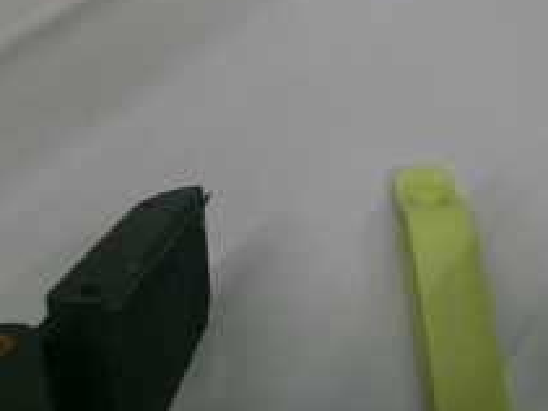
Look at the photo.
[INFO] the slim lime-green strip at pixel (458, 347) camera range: 99mm.
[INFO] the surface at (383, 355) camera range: 110mm.
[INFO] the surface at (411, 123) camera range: 132mm.
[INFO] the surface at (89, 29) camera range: 148mm.
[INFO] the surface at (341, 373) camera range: 109mm.
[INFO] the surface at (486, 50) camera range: 141mm.
